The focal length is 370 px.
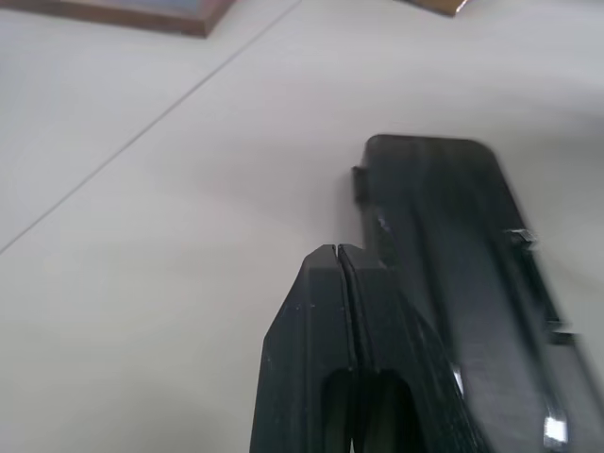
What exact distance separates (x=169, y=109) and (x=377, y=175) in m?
0.157

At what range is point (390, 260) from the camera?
163mm

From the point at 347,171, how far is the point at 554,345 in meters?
0.132

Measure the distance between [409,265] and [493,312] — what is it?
0.039m

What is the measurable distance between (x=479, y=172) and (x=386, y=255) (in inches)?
3.17

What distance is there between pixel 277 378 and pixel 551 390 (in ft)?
0.433

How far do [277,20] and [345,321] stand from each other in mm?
359

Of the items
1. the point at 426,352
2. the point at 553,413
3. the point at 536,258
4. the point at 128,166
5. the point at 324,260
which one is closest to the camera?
the point at 426,352

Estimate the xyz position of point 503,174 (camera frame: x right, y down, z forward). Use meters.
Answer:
(0.107, -0.029, 0.200)

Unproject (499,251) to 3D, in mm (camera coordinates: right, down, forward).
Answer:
(90, 11, 172)

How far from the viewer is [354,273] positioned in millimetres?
72

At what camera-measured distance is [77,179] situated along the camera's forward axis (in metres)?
0.215

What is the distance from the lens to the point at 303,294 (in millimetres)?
70

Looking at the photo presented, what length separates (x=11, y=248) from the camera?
7.28 inches

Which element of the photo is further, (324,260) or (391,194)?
(391,194)

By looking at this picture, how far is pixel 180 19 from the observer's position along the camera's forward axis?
0.324 m

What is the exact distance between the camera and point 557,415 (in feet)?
0.437

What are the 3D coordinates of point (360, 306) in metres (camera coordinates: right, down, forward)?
(0.010, 0.014, 0.066)

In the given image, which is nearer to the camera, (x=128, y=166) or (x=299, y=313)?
(x=299, y=313)

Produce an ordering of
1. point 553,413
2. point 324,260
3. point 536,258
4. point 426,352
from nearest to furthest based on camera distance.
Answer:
point 426,352 → point 324,260 → point 553,413 → point 536,258

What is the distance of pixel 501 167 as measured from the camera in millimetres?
203

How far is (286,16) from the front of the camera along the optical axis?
0.357 metres

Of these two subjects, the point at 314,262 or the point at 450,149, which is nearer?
the point at 314,262
